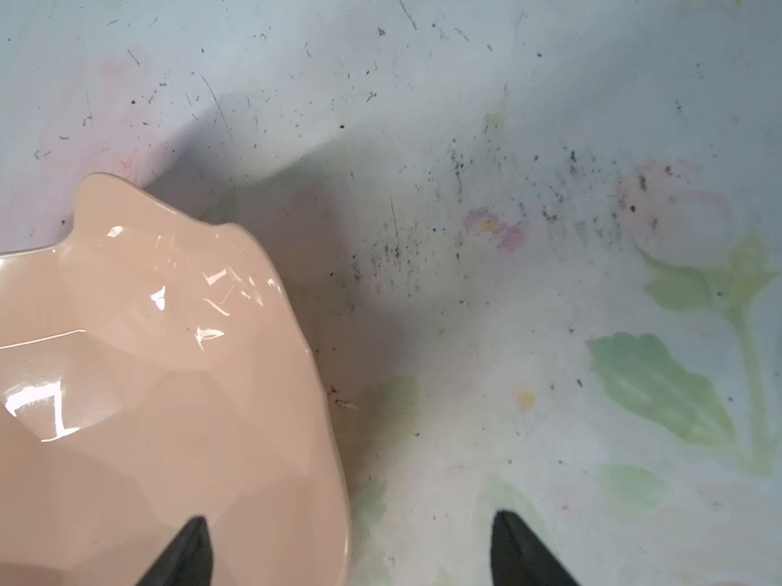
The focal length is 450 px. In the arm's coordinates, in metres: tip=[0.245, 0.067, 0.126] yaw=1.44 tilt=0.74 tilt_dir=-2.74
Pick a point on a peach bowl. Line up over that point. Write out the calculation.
Peach bowl: pixel (124, 415)
Going straight down, the gripper lands at: (452, 438)
Offset right in the image ≈ -0.193 m
Offset up in the image ≈ 0.002 m
Image right, in the arm's axes = (cos(yaw), sin(yaw)) = (cos(1.44), sin(1.44)) = (0.130, 0.991)
Image up, in the arm's axes = (-sin(yaw), cos(yaw)) = (-0.991, 0.130)
Move = offset right × image right + offset up × image up = -0.193 × (0.130, 0.991) + 0.002 × (-0.991, 0.130) = (-0.027, -0.191) m
Target = tip + move = (0.245, 0.067) + (-0.027, -0.191) = (0.218, -0.124) m
Distance to move = √((-0.027)² + (-0.191)²) = 0.193 m
Already lined up (within 0.02 m)? 0.193 ≥ 0.02, so no
